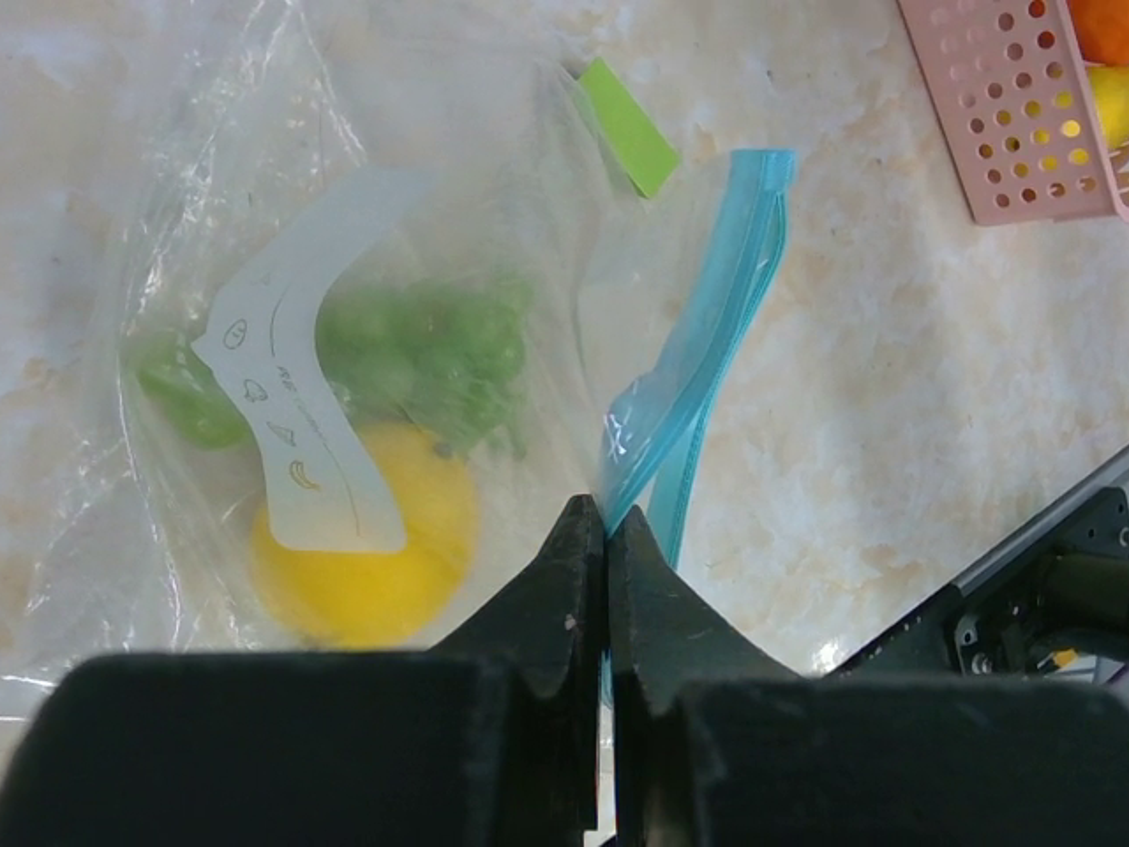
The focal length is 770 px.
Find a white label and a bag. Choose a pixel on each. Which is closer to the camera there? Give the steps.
White label: pixel (334, 510), depth: about 26.0 cm
Bag: pixel (417, 334), depth: about 28.7 cm
Comparison: 26.0 < 28.7
Closer to the camera: white label
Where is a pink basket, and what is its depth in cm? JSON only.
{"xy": [1039, 172], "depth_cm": 40.3}
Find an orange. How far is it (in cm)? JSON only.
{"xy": [1112, 39], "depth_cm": 41.8}
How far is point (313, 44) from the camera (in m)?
0.27
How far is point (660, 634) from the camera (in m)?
0.09
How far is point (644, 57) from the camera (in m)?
0.33
